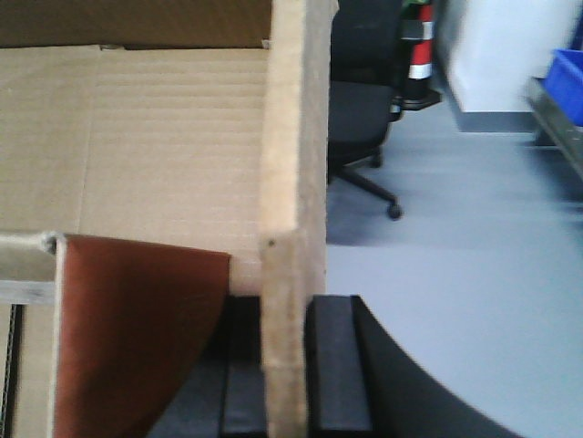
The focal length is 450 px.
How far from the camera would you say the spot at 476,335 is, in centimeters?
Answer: 141.2 centimeters.
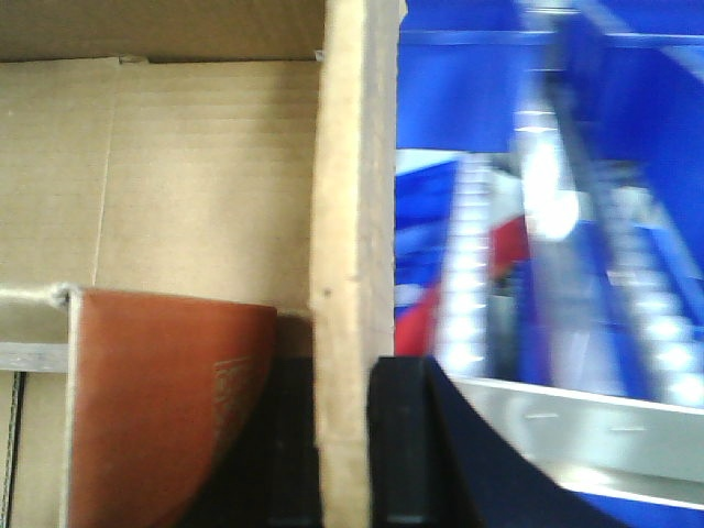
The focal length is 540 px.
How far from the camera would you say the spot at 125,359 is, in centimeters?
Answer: 9.7 centimeters.
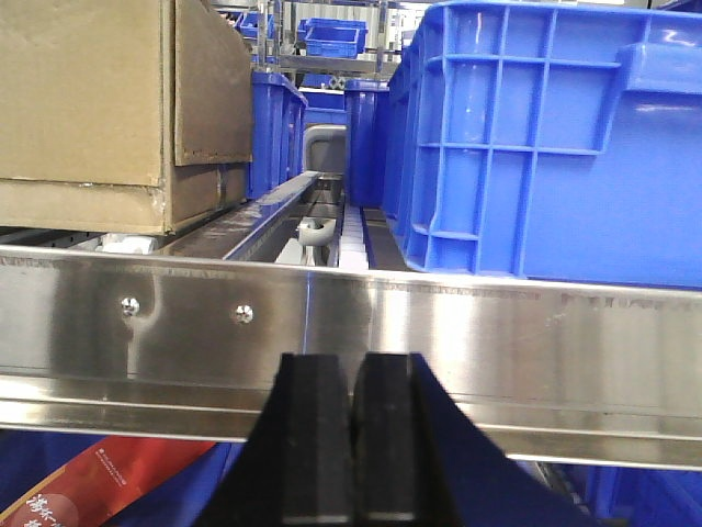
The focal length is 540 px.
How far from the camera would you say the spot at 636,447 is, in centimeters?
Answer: 29.4 centimeters.
